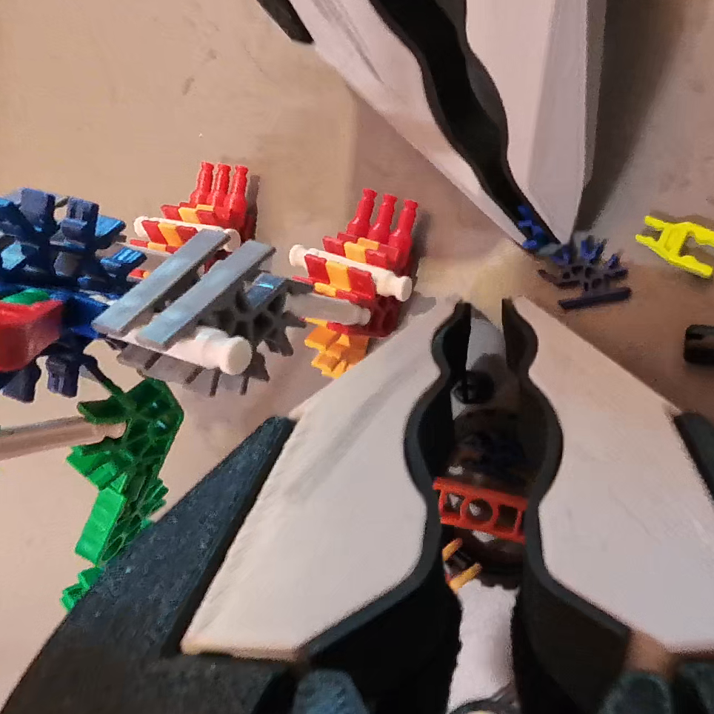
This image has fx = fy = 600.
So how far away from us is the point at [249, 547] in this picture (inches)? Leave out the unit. 3.1
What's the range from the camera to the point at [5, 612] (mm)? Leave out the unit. 237
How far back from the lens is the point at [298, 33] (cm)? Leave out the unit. 12.8
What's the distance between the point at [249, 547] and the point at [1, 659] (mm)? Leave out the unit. 206
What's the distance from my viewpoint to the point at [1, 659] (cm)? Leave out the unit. 23.7
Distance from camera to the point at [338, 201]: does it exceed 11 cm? Yes
